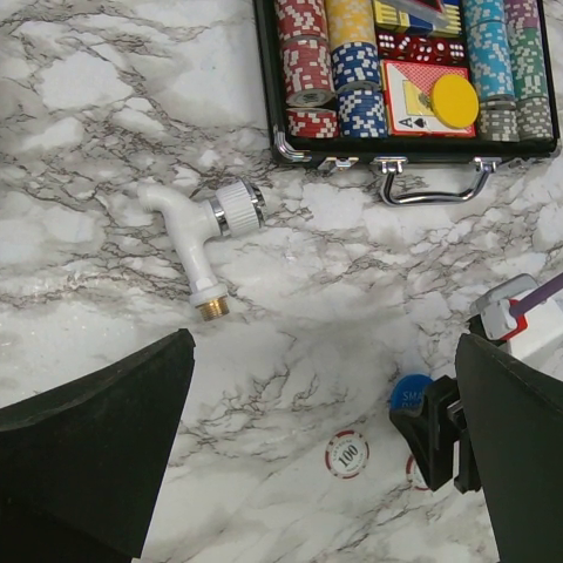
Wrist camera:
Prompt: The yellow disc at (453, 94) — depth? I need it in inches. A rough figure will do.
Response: 16 in

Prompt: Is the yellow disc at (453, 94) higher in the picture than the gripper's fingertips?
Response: yes

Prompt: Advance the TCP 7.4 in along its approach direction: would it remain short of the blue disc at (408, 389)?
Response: no

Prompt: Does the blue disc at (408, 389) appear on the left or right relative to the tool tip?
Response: right

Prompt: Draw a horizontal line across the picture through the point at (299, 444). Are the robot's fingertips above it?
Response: yes

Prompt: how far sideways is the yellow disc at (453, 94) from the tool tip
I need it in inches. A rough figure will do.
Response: 4 in to the right

